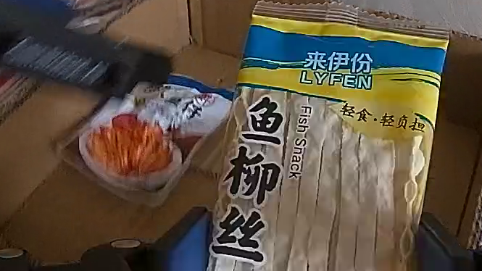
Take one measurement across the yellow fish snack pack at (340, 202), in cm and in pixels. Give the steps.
Real span ≈ 5.2 cm
Edges: (220, 189), (420, 211)
Apparent span = √((420 - 220)² + (211 - 189)²) = 201 px
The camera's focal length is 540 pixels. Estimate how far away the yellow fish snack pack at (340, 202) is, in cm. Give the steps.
Distance = focal length · real span / apparent span = 540 · 5.2 / 201 = 14.0 cm
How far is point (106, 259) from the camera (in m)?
0.087
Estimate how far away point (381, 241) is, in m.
0.129
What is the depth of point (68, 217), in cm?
28.7
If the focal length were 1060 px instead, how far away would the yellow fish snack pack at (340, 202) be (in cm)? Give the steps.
Distance = focal length · real span / apparent span = 1060 · 5.2 / 201 = 27.4 cm
